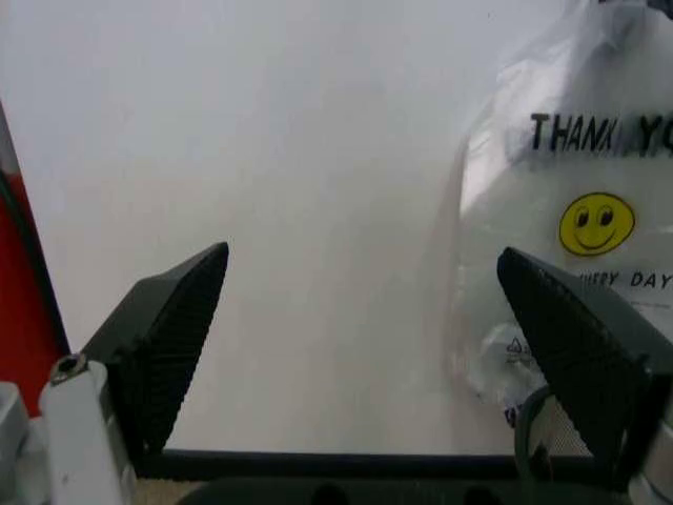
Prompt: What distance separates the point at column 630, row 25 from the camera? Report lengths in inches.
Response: Around 14.4 in.

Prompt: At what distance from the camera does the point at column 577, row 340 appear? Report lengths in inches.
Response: Roughly 3.4 in.

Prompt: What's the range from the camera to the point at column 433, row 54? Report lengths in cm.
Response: Looks like 41.7 cm.

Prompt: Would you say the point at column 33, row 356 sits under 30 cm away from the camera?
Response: no

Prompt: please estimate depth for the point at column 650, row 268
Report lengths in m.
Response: The depth is 0.446 m.

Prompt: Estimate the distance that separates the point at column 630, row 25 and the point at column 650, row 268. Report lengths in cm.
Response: Somewhere around 23.6 cm.

